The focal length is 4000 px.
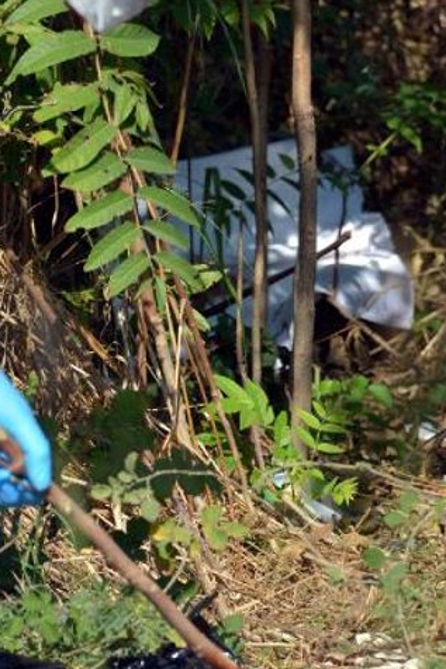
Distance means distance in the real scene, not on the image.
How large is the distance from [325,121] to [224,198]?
9.19ft

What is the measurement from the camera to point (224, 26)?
411 inches

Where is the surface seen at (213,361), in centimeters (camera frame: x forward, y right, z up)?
(1123, -3, -8)

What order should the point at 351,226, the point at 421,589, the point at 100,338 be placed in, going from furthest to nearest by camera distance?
1. the point at 351,226
2. the point at 100,338
3. the point at 421,589

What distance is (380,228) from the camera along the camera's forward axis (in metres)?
12.5

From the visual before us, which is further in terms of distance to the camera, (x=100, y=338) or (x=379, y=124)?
(x=379, y=124)

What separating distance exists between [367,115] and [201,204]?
2.89 meters

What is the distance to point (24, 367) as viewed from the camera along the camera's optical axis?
32.9ft

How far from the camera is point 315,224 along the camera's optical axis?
10.6 m

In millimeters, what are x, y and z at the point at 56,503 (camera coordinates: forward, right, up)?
(6664, -277, -283)

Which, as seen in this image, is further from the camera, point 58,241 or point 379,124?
point 379,124

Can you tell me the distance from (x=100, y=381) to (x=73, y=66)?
935 mm

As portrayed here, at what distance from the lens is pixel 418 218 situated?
13917mm

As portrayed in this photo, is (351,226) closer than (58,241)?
No

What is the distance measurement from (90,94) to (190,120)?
3849mm

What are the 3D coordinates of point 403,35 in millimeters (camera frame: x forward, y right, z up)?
(14203, 638, 1060)

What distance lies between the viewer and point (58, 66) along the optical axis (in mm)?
9577

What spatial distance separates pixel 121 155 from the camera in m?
9.09

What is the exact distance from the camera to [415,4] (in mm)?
14227

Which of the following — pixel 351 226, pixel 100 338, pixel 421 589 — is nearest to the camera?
pixel 421 589

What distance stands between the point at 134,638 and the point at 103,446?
97cm

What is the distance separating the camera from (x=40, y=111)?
905 cm

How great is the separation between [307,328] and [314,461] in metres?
0.68
